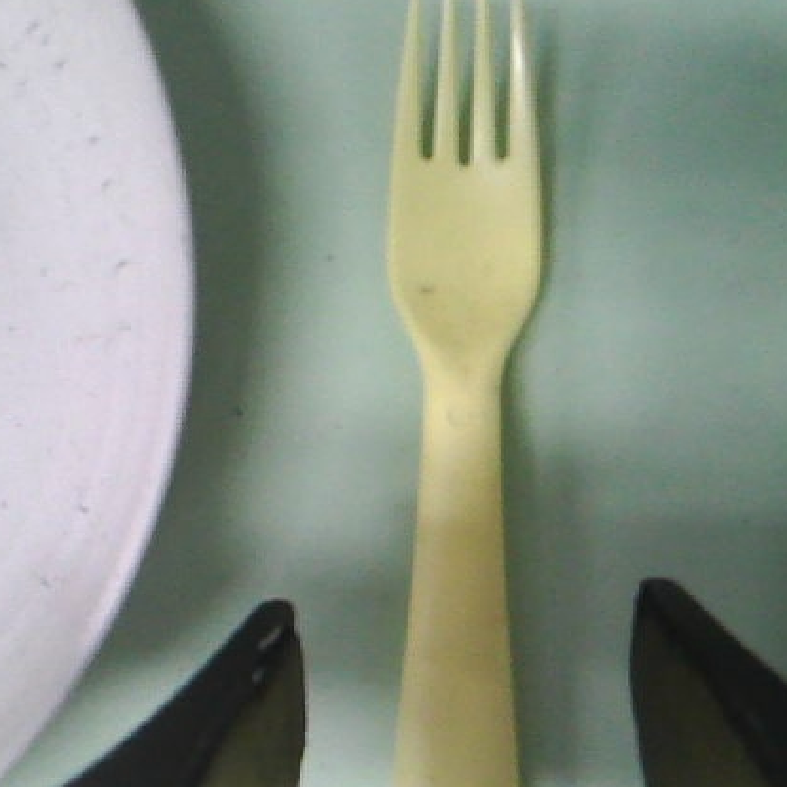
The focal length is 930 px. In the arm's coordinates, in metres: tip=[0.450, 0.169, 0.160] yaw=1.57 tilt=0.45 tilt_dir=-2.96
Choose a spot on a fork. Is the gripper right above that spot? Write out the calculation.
Fork: pixel (461, 211)
Going straight down, the gripper lands at: (500, 620)
Error right in the picture ≈ -0.004 m
Error up in the picture ≈ 0.067 m
Picture right, in the arm's axes = (cos(yaw), sin(yaw)) = (cos(1.57), sin(1.57)) = (0.001, 1.000)
Picture up, in the arm's axes = (-sin(yaw), cos(yaw)) = (-1.000, 0.001)
Move = error right × picture right + error up × picture up = -0.004 × (0.001, 1.000) + 0.067 × (-1.000, 0.001) = (-0.067, -0.004) m
Goal = tip + move = (0.450, 0.169) + (-0.067, -0.004) = (0.383, 0.165) m
Distance to move = √((-0.067)² + (-0.004)²) = 0.067 m
Lined up (within 0.02 m)? 0.067 ≥ 0.02, so no
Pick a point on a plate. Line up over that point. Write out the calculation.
Plate: pixel (23, 262)
Going straight down, the gripper lands at: (500, 620)
Error right in the picture ≈ -0.079 m
Error up in the picture ≈ 0.061 m
Picture right, in the arm's axes = (cos(yaw), sin(yaw)) = (cos(1.57), sin(1.57)) = (0.001, 1.000)
Picture up, in the arm's axes = (-sin(yaw), cos(yaw)) = (-1.000, 0.001)
Move = error right × picture right + error up × picture up = -0.079 × (0.001, 1.000) + 0.061 × (-1.000, 0.001) = (-0.061, -0.079) m
Goal = tip + move = (0.450, 0.169) + (-0.061, -0.079) = (0.389, 0.090) m
Distance to move = √((-0.061)² + (-0.079)²) = 0.100 m
Lined up before moving (within 0.02 m)? 0.100 ≥ 0.02, so no
